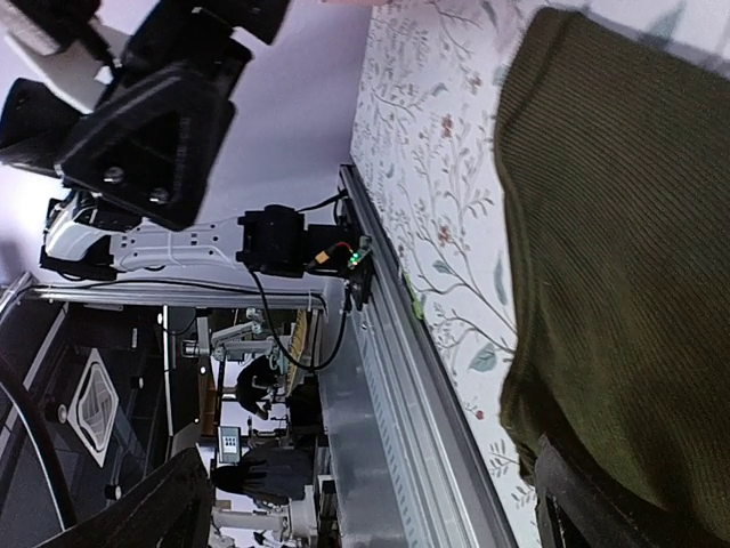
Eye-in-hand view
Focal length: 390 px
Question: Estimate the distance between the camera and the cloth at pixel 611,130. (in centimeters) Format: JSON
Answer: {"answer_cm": 10.6}

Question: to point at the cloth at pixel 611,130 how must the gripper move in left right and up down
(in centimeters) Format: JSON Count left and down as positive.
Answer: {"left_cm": -8.0, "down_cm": -8.4}

